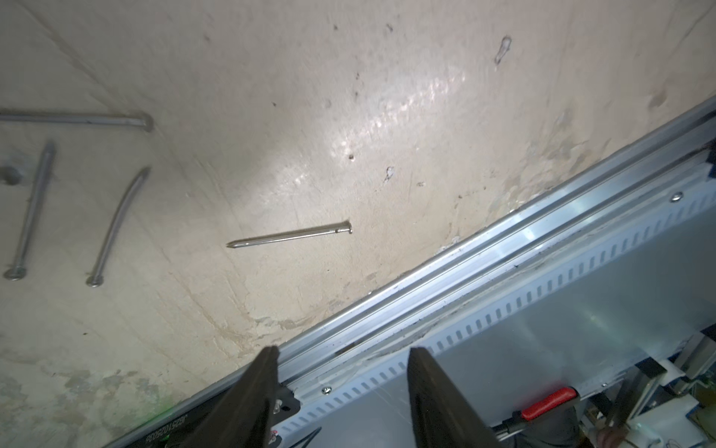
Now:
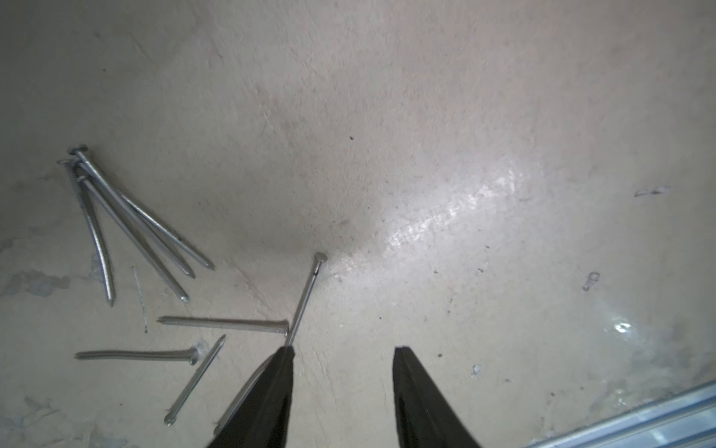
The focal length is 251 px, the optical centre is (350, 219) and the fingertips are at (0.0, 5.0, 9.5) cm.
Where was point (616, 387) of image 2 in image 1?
[512, 184]
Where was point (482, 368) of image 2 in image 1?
[396, 171]
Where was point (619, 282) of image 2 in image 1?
[528, 51]
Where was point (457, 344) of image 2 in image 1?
[369, 140]
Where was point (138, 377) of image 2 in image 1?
out of view
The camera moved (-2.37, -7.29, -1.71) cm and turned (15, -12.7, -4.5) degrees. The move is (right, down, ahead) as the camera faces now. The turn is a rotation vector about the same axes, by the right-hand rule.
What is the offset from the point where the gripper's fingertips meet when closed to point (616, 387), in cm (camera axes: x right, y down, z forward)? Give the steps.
Same point in image 1: (512, 184)
Lens distortion: small, but non-square pixels can throw off triangulation
Estimated depth ~ 16.4 cm
Right of the camera ~ 17.5 cm
Down from the camera ~ 10.3 cm
From the fingertips = (right, down, depth) - fingertips = (17.5, 10.3, 16.4) - (0.0, 5.0, 9.5) = (17.5, 5.3, 6.9) cm
If I closed now, would that point be between the fingertips? no
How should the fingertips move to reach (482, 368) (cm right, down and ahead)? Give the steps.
Same point in image 1: (396, 171)
Lens distortion: small, but non-square pixels can throw off triangulation
Estimated depth ~ 15.8 cm
Right of the camera ~ 8.4 cm
Down from the camera ~ 8.8 cm
From the fingertips = (right, down, depth) - fingertips = (8.4, 8.8, 15.8) - (0.0, 5.0, 9.5) = (8.4, 3.8, 6.3) cm
If I closed now, would that point be between the fingertips? no
